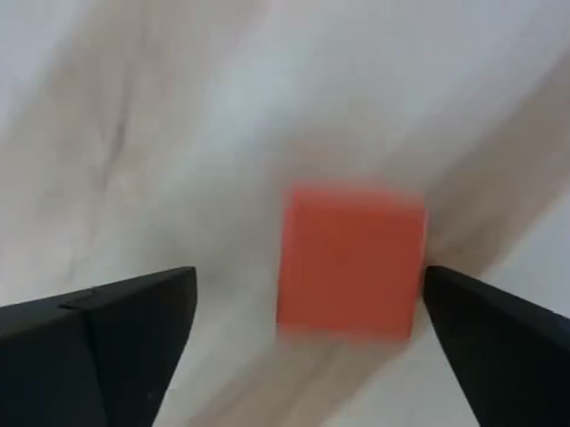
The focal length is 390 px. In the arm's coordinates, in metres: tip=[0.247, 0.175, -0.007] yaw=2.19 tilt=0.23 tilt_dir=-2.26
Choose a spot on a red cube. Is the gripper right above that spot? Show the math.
Red cube: pixel (350, 275)
Spot straight below the gripper: (311, 284)
Error right in the picture ~ 0.010 m
Error up in the picture ~ 0.007 m
Picture right, in the arm's axes = (cos(yaw), sin(yaw)) = (cos(2.19), sin(2.19)) = (-0.580, 0.814)
Picture up, in the arm's axes = (-sin(yaw), cos(yaw)) = (-0.814, -0.580)
Move = error right * picture right + error up * picture up = 0.010 * (-0.580, 0.814) + 0.007 * (-0.814, -0.580) = (-0.011, 0.004) m
Target = tip + move = (0.247, 0.175) + (-0.011, 0.004) = (0.236, 0.179) m
Distance to move = sqrt((-0.011)**2 + 0.004**2) = 0.012 m
Lined up (within 0.02 m)? 0.012 < 0.02, so yes
